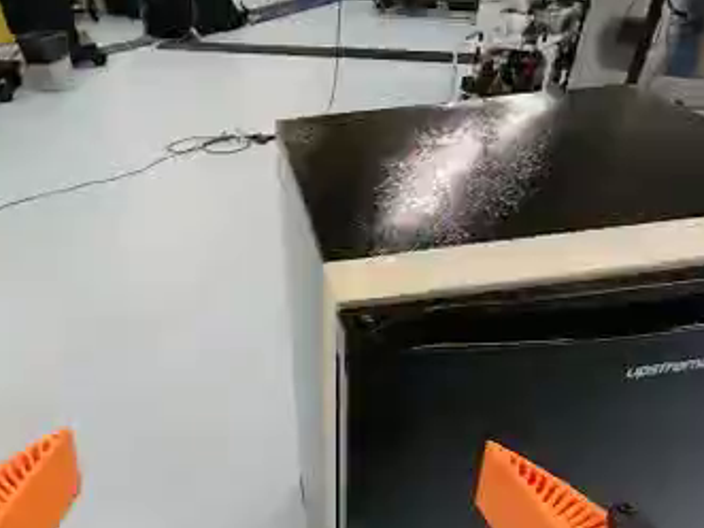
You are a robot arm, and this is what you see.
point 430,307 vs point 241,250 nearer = point 430,307
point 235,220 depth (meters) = 2.1
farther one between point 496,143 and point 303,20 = point 303,20
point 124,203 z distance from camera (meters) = 2.3
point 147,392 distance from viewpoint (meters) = 1.3
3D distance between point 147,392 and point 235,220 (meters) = 1.0
